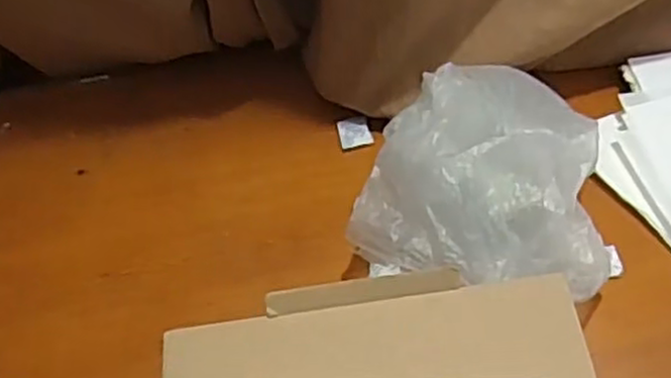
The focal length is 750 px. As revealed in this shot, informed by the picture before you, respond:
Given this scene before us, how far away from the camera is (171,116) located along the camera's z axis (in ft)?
2.422

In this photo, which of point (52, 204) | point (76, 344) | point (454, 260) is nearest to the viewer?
point (454, 260)

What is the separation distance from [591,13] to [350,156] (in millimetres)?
239

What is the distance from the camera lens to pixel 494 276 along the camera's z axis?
20.18 inches

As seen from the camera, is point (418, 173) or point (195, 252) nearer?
point (418, 173)

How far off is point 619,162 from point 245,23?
1.159ft

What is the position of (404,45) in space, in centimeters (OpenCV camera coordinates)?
(5.6, -11.6, 61.2)

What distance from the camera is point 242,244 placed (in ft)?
2.147

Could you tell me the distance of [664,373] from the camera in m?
0.539

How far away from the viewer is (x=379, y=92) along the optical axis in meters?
0.659

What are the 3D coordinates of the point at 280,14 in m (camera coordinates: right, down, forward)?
(-0.049, -0.154, 0.674)

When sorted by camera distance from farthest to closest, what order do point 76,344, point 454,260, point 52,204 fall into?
1. point 52,204
2. point 76,344
3. point 454,260

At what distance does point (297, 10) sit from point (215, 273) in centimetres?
24.7

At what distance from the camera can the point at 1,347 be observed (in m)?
0.598

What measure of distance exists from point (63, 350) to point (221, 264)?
14.1cm

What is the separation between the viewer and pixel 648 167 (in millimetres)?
630

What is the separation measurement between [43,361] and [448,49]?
1.348 ft

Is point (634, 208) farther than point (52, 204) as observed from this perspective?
No

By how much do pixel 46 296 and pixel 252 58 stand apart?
29.6 cm

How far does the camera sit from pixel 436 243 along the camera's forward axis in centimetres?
52.0

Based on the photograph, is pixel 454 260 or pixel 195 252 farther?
pixel 195 252

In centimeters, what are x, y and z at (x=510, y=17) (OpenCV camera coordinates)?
(14.7, -14.4, 63.0)

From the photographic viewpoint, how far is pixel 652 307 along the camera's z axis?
1.871 ft
